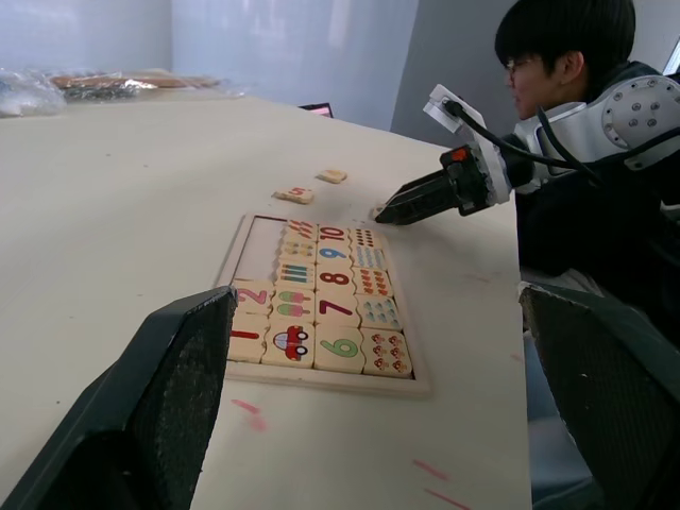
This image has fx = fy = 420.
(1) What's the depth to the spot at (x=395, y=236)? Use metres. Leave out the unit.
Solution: 0.40
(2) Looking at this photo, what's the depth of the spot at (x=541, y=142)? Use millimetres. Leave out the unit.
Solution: 368
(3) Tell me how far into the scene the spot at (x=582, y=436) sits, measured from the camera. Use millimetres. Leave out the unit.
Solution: 78
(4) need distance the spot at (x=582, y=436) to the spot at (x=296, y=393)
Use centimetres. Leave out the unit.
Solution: 15
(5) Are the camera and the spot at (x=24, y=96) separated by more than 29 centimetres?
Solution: Yes.
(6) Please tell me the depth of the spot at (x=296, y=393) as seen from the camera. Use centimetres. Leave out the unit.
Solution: 21
